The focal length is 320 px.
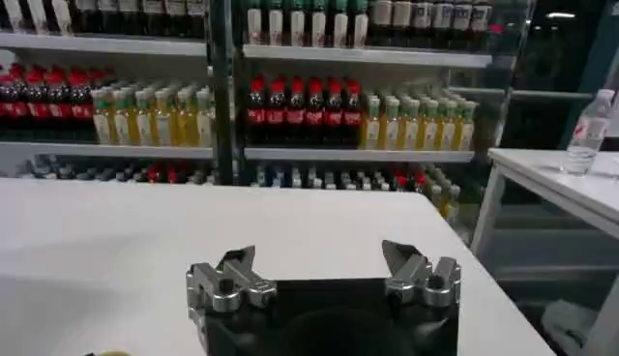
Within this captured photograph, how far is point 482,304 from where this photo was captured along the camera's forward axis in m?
0.400

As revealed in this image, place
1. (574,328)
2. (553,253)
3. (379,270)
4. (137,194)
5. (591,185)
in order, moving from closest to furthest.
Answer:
(379,270) → (137,194) → (591,185) → (574,328) → (553,253)

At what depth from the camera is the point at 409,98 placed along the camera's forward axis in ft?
4.026

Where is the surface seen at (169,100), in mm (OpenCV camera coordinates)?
(-522, -305, 1159)

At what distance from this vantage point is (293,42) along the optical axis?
3.693 ft

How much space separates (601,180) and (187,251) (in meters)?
1.042

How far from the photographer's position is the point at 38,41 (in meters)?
1.043

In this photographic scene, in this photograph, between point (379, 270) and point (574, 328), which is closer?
point (379, 270)

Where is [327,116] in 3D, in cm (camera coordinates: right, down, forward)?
(5.2, -25.0, 118.9)

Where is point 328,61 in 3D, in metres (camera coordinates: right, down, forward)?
(0.065, -0.531, 1.386)

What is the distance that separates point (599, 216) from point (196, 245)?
2.843 ft

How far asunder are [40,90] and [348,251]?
49.25 inches

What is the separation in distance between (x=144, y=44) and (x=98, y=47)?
0.157 meters

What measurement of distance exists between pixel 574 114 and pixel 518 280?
1.283 metres

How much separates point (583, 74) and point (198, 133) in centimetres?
221.0

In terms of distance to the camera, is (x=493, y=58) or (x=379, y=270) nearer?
(x=379, y=270)

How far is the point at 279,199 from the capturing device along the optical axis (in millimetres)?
658

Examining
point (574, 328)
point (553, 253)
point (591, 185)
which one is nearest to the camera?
point (591, 185)

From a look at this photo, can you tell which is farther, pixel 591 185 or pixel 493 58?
pixel 493 58

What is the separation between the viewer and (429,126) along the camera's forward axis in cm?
121.2

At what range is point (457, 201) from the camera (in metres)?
1.346

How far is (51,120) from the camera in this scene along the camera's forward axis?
44.73 inches

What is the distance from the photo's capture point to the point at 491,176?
1.105m
